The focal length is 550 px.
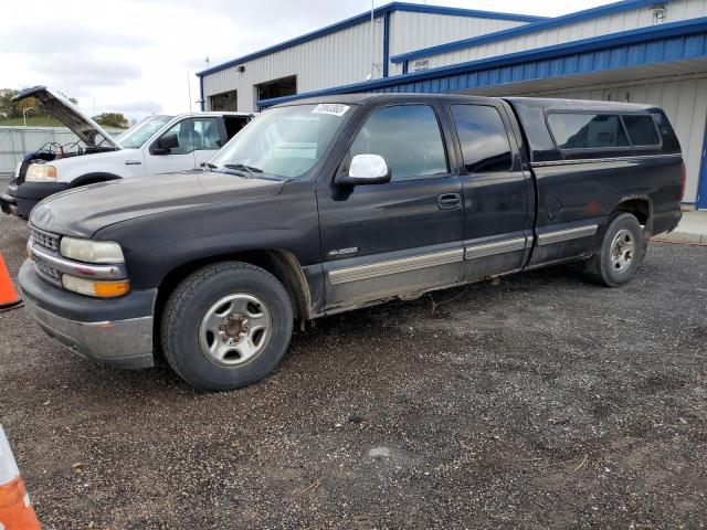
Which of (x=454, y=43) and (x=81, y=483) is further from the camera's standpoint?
(x=454, y=43)

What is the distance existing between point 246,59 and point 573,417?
84.6ft

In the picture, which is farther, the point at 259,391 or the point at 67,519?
the point at 259,391

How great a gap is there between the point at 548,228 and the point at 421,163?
159cm

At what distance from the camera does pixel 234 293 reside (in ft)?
11.0

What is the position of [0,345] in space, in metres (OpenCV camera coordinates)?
(-2.72, 0.62, 4.27)

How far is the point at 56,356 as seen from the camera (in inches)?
159

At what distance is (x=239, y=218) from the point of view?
336 cm

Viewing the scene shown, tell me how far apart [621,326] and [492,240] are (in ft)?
4.44

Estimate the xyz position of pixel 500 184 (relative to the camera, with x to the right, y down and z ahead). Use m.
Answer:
(1.23, -0.67, 4.62)

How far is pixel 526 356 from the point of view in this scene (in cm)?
407

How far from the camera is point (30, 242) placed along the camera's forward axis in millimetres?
3748

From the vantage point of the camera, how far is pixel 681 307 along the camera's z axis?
5266 millimetres

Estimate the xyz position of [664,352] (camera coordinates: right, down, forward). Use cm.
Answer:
(234, 66, 416)

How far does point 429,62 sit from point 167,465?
1492cm

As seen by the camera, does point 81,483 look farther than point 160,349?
No

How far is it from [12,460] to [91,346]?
136 centimetres

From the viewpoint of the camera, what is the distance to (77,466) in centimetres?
272

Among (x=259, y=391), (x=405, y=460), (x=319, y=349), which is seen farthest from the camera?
(x=319, y=349)

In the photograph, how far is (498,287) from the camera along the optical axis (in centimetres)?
593

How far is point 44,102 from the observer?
25.5ft

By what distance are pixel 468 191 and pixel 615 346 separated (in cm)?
165

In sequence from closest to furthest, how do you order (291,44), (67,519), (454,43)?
(67,519), (454,43), (291,44)
